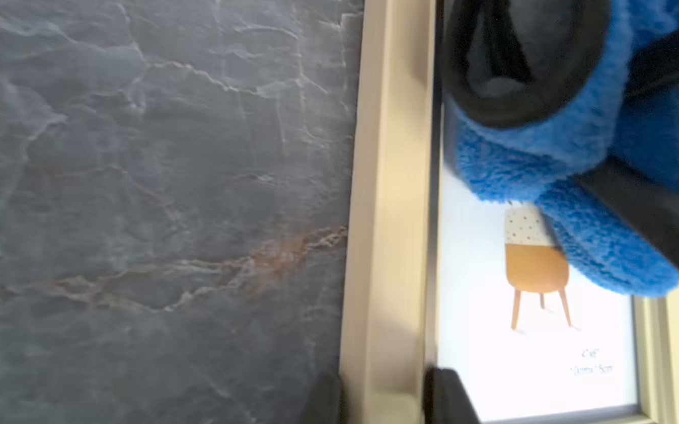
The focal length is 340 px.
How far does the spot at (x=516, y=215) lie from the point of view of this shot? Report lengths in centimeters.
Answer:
roughly 12 centimeters
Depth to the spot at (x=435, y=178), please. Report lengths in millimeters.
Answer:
roughly 102 millimeters
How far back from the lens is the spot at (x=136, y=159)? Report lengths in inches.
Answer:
roughly 4 inches
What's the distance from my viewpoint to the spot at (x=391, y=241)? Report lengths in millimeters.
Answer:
roughly 93 millimeters
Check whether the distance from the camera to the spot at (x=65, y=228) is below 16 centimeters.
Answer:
yes
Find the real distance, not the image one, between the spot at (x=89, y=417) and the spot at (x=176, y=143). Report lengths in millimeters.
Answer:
roughly 63 millimeters
